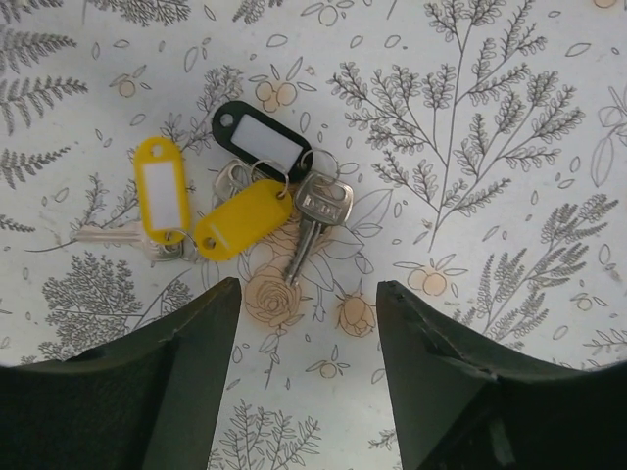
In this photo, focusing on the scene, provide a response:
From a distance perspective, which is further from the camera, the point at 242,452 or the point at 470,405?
the point at 242,452

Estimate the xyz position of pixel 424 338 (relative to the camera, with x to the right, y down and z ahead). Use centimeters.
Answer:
(2.6, 2.3, 9.0)

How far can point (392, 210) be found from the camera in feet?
0.56

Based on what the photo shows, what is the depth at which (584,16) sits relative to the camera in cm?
15.5

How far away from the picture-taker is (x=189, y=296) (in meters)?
0.18

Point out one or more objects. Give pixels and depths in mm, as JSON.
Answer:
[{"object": "black tag", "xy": [262, 128], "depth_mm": 166}, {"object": "orange-yellow tag", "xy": [242, 219], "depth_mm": 168}, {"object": "bare silver key", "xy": [315, 213], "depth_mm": 170}, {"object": "yellow tag", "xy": [162, 188], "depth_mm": 172}]

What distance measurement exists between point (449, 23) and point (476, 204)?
77 millimetres

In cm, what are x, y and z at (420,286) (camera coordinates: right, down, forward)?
(4.7, 2.1, 17.3)

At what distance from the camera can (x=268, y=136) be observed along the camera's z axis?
0.17m

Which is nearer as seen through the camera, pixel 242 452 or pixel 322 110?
pixel 322 110

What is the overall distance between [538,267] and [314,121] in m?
0.12

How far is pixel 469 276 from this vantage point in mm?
171

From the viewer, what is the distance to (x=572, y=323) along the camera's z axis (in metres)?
0.17

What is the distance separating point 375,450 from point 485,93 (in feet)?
0.56

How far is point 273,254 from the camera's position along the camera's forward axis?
175 mm

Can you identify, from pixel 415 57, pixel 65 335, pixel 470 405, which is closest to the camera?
pixel 470 405

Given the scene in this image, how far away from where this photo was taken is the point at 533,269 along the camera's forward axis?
0.554 ft

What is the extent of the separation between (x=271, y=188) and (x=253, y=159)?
0.050 ft
